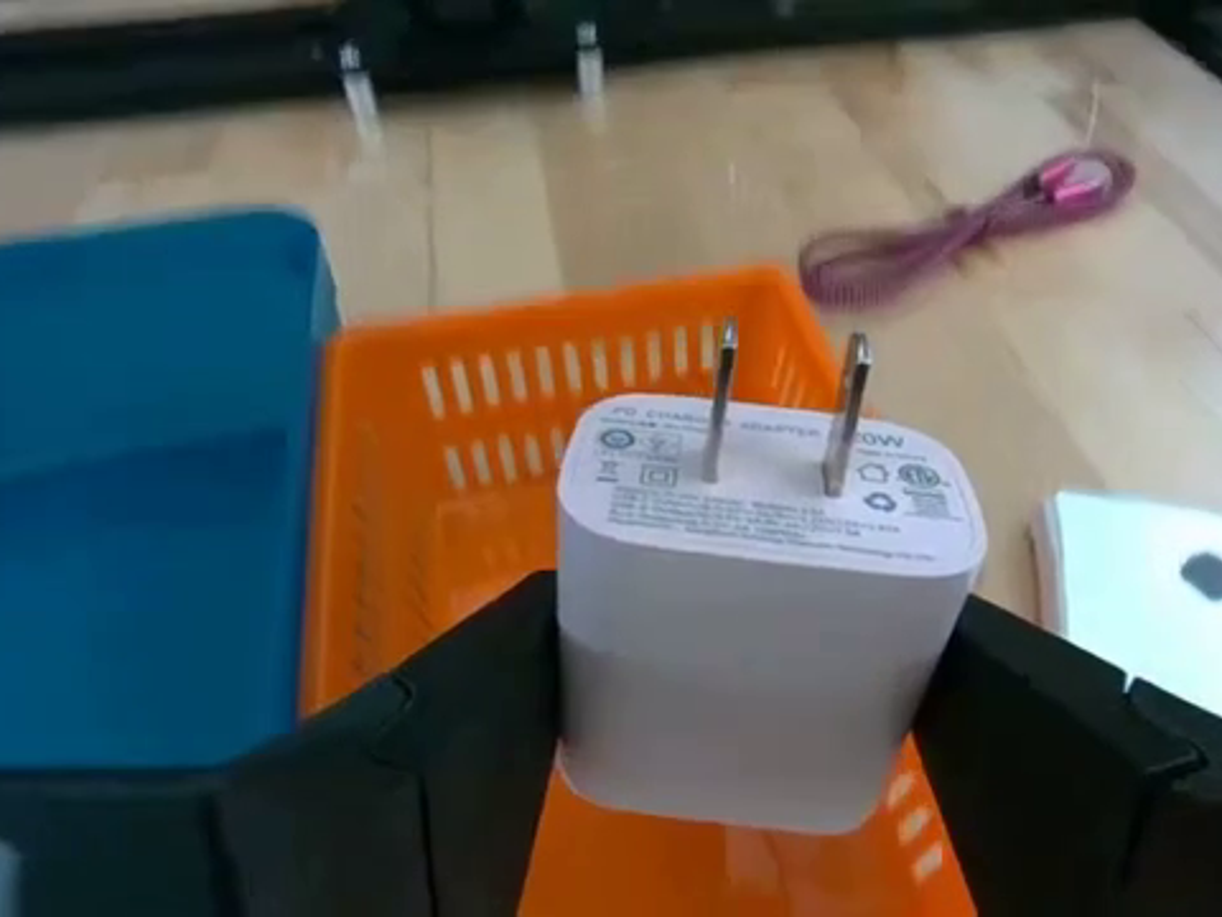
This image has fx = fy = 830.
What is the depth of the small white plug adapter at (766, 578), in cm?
7.8
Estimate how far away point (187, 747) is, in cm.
18.9
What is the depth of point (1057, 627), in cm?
18.9
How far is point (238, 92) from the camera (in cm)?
38.4
